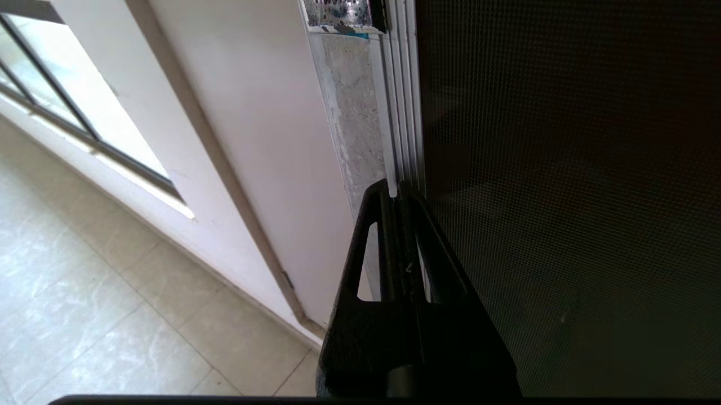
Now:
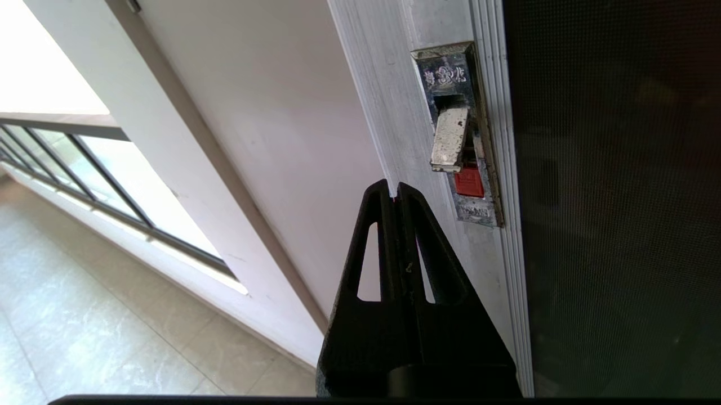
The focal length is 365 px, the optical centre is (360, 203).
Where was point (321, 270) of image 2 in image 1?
[269, 194]
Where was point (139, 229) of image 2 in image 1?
[83, 141]
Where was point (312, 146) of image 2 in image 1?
[265, 33]
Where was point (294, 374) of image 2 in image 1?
[237, 306]
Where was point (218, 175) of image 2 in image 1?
[160, 68]
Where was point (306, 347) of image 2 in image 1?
[252, 281]
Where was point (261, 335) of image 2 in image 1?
[207, 265]
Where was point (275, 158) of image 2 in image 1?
[224, 50]
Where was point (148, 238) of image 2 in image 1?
[93, 151]
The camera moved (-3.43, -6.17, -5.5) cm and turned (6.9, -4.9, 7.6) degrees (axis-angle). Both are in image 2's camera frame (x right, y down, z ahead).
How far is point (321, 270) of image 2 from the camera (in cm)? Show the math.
Same point in image 1: (269, 194)
Lens distortion: small
Corrected for the turn = (269, 194) rotated by (-6.9, 4.9, -7.6) degrees = (304, 248)
Parallax in y = 248 − 270 = -22 px
Pixels from centre = 248 − 203 = 45 px
Depth = (focal length × move down − pixels from centre × move ahead) ÷ parallax = (365 × (-6.17) − 45 × (-5.5)) ÷ (-22) = (-2252.05 − (-247.5)) ÷ (-22) = -2004.55 ÷ (-22) = 91.1 cm
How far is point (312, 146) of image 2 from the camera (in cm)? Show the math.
Same point in image 1: (265, 33)
Lens distortion: small
Corrected for the turn = (265, 33) rotated by (-6.9, 4.9, -7.6) degrees = (284, 97)
Parallax in y = 97 − 146 = -49 px
Pixels from centre = 97 − 203 = -106 px
Depth = (focal length × move down − pixels from centre × move ahead) ÷ parallax = (365 × (-6.17) − (-106) × (-5.5)) ÷ (-49) = (-2252.05 − 583) ÷ (-49) = -2835.05 ÷ (-49) = 57.9 cm
